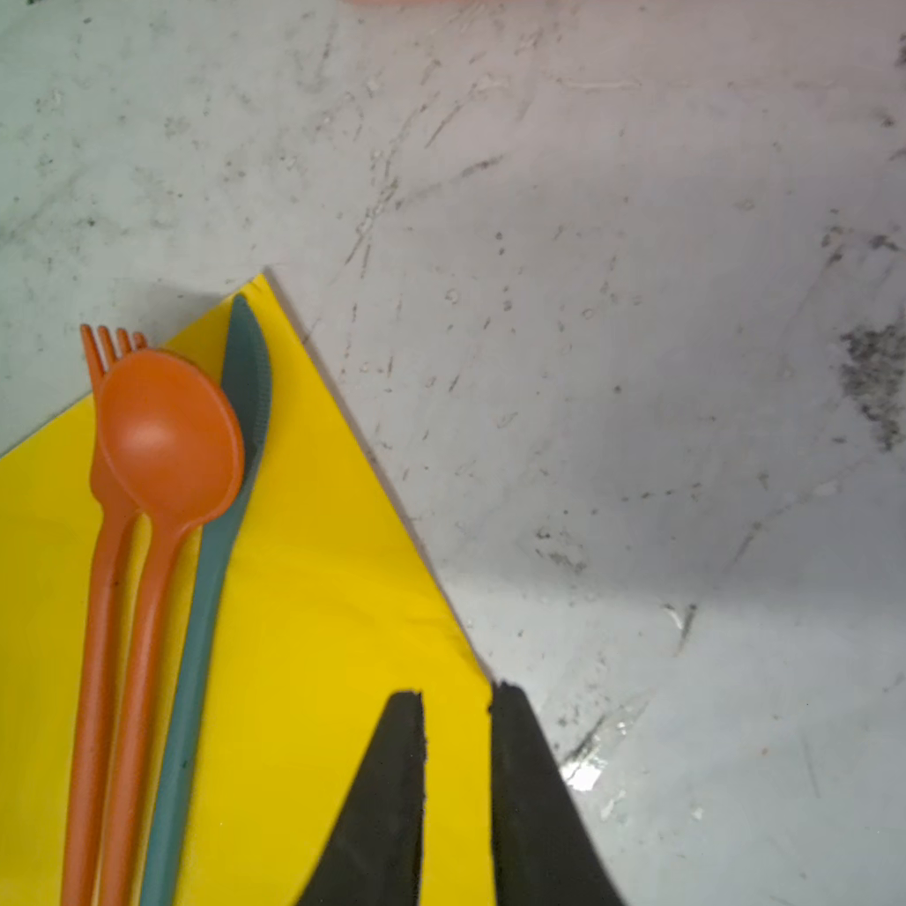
Going to the orange spoon seen at (172, 434) and then back again, does the gripper move rightward first, in the camera's view? No.
To slide the orange fork seen at (103, 563) away from the centre of the photo, which side of it should I push, right or left? Right.
